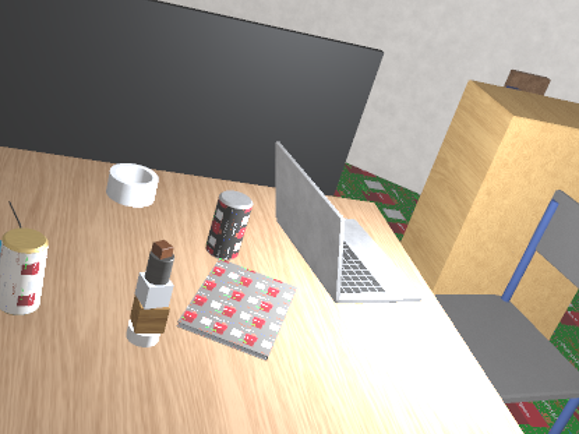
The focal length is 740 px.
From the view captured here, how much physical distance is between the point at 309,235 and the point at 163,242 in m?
0.431

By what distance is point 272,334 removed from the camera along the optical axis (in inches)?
48.83

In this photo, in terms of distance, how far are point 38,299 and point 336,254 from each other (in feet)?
1.711

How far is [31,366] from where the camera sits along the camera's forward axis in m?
1.028

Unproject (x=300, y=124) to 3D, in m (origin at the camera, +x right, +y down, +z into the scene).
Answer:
(0.030, -0.247, 1.997)

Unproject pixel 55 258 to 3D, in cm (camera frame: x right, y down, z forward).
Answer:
(-40.6, 7.3, 126.6)

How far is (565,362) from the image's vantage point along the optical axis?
2126 mm

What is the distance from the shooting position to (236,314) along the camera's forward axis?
1.259 meters

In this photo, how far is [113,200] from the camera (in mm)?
1496

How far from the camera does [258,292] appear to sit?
1.339 meters

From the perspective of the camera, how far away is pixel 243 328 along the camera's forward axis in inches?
48.44

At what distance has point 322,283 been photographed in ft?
4.715

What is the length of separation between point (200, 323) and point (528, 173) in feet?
4.532

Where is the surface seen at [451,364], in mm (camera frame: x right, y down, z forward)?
(290, 266, 1331)

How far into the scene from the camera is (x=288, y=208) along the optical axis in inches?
60.28

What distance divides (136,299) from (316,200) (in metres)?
0.411
